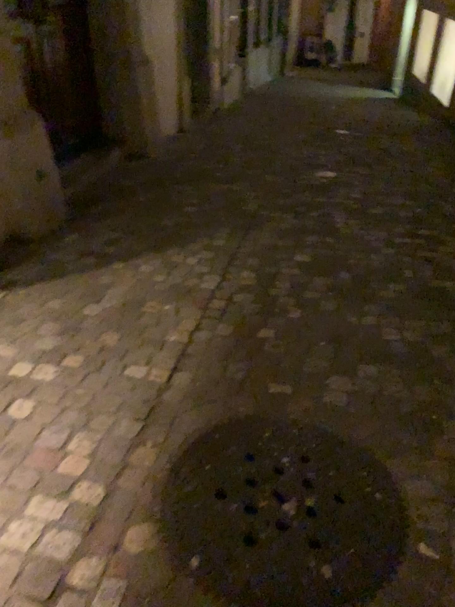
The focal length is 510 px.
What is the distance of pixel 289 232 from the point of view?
3404mm

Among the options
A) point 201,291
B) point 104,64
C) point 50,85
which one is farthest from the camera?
point 104,64

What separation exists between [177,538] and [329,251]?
2131mm

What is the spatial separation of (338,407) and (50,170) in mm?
2282

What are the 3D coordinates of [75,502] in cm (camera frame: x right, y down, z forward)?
(-44, 59, 146)

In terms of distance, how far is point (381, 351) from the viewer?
2166mm

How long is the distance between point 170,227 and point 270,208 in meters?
0.85

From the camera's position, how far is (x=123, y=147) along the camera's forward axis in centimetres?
472

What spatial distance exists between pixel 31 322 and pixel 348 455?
1.49m

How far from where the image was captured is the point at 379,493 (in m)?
1.51

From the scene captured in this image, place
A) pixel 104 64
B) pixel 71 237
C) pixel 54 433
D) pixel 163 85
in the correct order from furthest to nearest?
pixel 163 85
pixel 104 64
pixel 71 237
pixel 54 433

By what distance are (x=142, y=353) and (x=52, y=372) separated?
36 cm

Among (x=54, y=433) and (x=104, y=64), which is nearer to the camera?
(x=54, y=433)

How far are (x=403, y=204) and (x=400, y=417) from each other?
8.71 ft

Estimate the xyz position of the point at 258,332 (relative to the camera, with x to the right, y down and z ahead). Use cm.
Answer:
(14, 16, 230)

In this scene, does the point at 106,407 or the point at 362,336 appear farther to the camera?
the point at 362,336

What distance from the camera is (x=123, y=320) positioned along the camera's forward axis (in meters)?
2.35

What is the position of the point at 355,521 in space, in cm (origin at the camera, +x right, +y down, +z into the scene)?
(36, 63, 142)

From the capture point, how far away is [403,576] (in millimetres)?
1280

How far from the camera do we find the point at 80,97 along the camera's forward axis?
423cm

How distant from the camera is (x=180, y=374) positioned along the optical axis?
6.64 feet

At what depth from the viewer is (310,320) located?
2379 millimetres

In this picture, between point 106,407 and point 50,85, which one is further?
point 50,85
